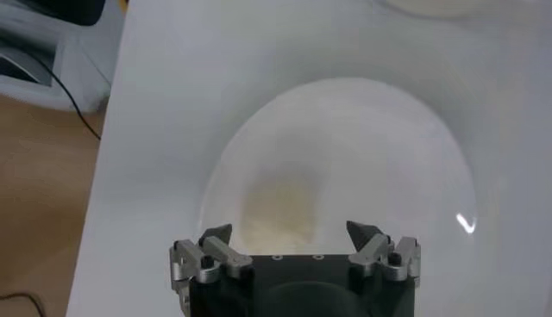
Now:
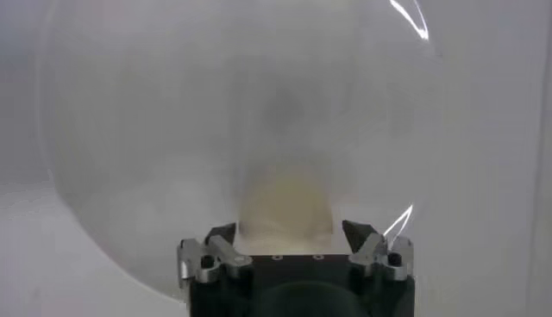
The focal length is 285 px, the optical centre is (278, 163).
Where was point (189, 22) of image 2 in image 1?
[304, 157]
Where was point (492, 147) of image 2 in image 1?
[510, 279]
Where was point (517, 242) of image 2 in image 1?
out of view
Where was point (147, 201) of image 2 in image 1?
hidden
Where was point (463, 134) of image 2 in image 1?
[487, 265]
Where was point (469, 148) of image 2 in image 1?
[490, 276]
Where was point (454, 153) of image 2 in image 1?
[476, 278]
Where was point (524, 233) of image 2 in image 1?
out of view
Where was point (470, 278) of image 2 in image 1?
out of view
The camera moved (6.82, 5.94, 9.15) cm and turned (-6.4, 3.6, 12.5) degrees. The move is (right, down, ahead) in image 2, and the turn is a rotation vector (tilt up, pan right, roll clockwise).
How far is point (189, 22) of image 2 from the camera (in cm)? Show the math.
In image 1: (304, 157)
Lens distortion: small
Without the rotation = (304, 157) rotated by (6.4, -3.6, -12.5) degrees = (281, 122)
Parallax in y = 122 - 22 = 100 px
Pixels from centre = 122 - 163 = -41 px
Depth = (focal length * move down - pixels from centre * move ahead) / parallax = (285 * 5.94 - (-41) * 9.15) / 100 = (1692.9 - (-375.15)) / 100 = 2068.05 / 100 = 20.7 cm
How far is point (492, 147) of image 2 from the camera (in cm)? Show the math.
In image 1: (510, 279)
Lens distortion: small
Without the rotation = (510, 279) rotated by (6.4, -3.6, -12.5) degrees = (490, 193)
Parallax in y = 193 - 147 = 46 px
Pixels from centre = 193 - 163 = 30 px
Depth = (focal length * move down - pixels from centre * move ahead) / parallax = (285 * 5.94 - 30 * 9.15) / 46 = (1692.9 - 274.5) / 46 = 1418.4 / 46 = 30.8 cm
